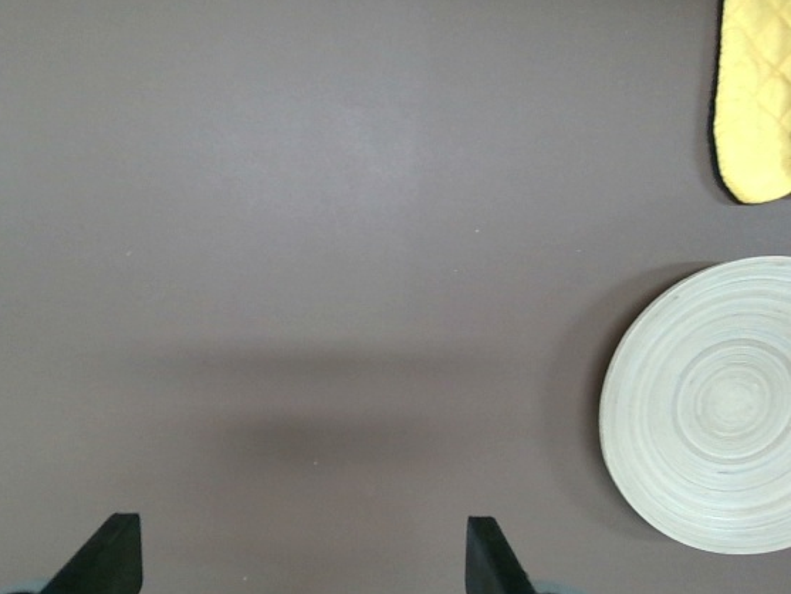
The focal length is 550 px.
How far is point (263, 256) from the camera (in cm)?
53.1
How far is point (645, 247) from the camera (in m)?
0.536
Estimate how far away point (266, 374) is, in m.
0.549
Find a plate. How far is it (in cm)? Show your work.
Location: (695, 415)
Endpoints: (695, 274), (695, 546)
Size in the image = 546 - 274 = 272 px
True size ≈ 27.9 cm
Distance from the camera = focal length × true size / size in the image = 550 × 27.9 / 272 = 56.4 cm
